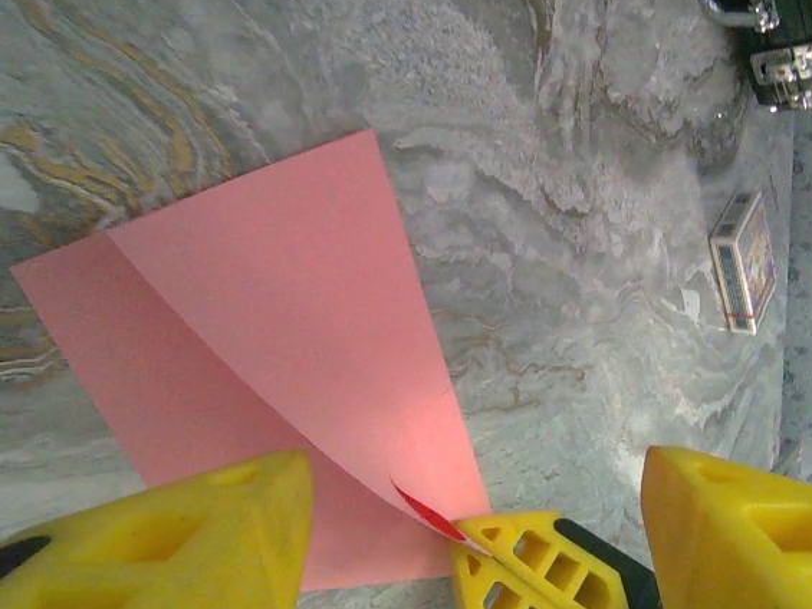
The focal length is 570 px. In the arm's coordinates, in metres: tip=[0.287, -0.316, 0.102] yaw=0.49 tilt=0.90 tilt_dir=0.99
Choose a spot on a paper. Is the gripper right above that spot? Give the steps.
Paper: at (247, 321)
Spot straight below the gripper: (237, 385)
Error right in the image: about 0.004 m
Error up in the image: about 0.017 m
Image right, in the arm's axes = (cos(yaw), sin(yaw)) = (cos(0.49), sin(0.49)) = (0.882, 0.471)
Image up, in the arm's axes = (-sin(yaw), cos(yaw)) = (-0.471, 0.882)
Move = error right * image right + error up * image up = 0.004 * (0.882, 0.471) + 0.017 * (-0.471, 0.882) = (-0.004, 0.017) m
Goal = tip + move = (0.287, -0.316) + (-0.004, 0.017) = (0.283, -0.299) m
Distance to move = sqrt((-0.004)^2 + 0.017^2) = 0.017 m
Lined up (within 0.02 m)? 0.017 < 0.02, so yes
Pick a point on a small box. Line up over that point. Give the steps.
Small box: at (742, 249)
Spot straight below the gripper: (237, 385)
Error right in the image: about 0.341 m
Error up in the image: about 0.029 m
Image right, in the arm's axes = (cos(yaw), sin(yaw)) = (cos(0.49), sin(0.49)) = (0.882, 0.471)
Image up, in the arm's axes = (-sin(yaw), cos(yaw)) = (-0.471, 0.882)
Move = error right * image right + error up * image up = 0.341 * (0.882, 0.471) + 0.029 * (-0.471, 0.882) = (0.287, 0.186) m
Goal = tip + move = (0.287, -0.316) + (0.287, 0.186) = (0.574, -0.130) m
Distance to move = sqrt(0.287^2 + 0.186^2) = 0.342 m
Lined up before moving (within 0.02 m)? 0.342 >= 0.02, so no
